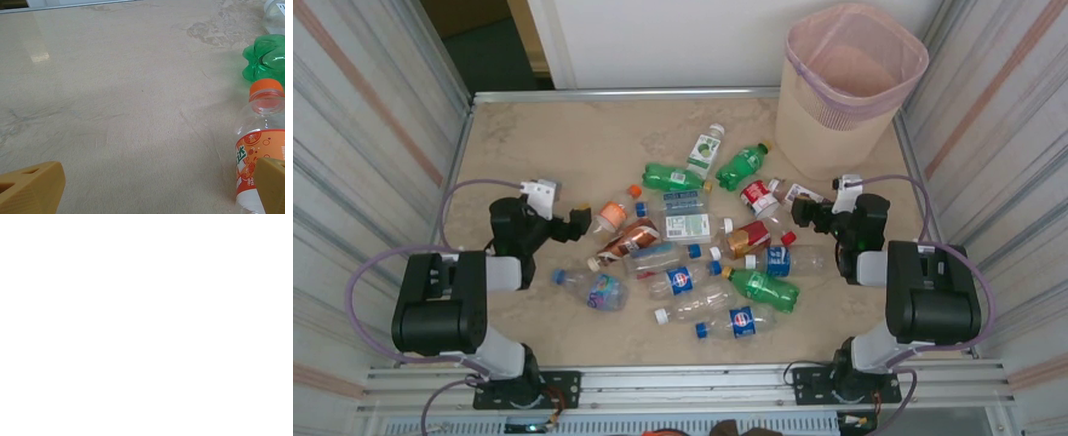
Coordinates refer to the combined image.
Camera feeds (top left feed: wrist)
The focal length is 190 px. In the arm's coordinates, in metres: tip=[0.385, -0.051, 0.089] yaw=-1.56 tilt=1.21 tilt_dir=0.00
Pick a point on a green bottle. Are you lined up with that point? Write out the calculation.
Green bottle: at (283, 59)
Where the gripper would land, going straight down: (152, 207)
Offset right in the picture ≈ 0.135 m
Offset up in the picture ≈ 0.132 m
Picture right, in the arm's axes = (cos(yaw), sin(yaw)) = (cos(-1.56), sin(-1.56)) = (0.011, -1.000)
Picture up, in the arm's axes = (-sin(yaw), cos(yaw)) = (1.000, 0.011)
Move = offset right * picture right + offset up * picture up = 0.135 * (0.011, -1.000) + 0.132 * (1.000, 0.011) = (0.133, -0.134) m
Target = tip + move = (0.385, -0.051) + (0.133, -0.134) = (0.518, -0.185) m
Length of the move = sqrt(0.133^2 + (-0.134)^2) = 0.189 m
Lined up (within 0.02 m)? 0.189 >= 0.02, so no
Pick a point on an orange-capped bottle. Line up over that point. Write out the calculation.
Orange-capped bottle: at (268, 143)
Where the gripper would land, going straight down: (152, 207)
Offset right in the picture ≈ 0.076 m
Offset up in the picture ≈ 0.027 m
Picture right, in the arm's axes = (cos(yaw), sin(yaw)) = (cos(-1.56), sin(-1.56)) = (0.011, -1.000)
Picture up, in the arm's axes = (-sin(yaw), cos(yaw)) = (1.000, 0.011)
Move = offset right * picture right + offset up * picture up = 0.076 * (0.011, -1.000) + 0.027 * (1.000, 0.011) = (0.028, -0.076) m
Target = tip + move = (0.385, -0.051) + (0.028, -0.076) = (0.413, -0.127) m
Length of the move = sqrt(0.028^2 + (-0.076)^2) = 0.081 m
Already lined up (within 0.02 m)? 0.081 >= 0.02, so no
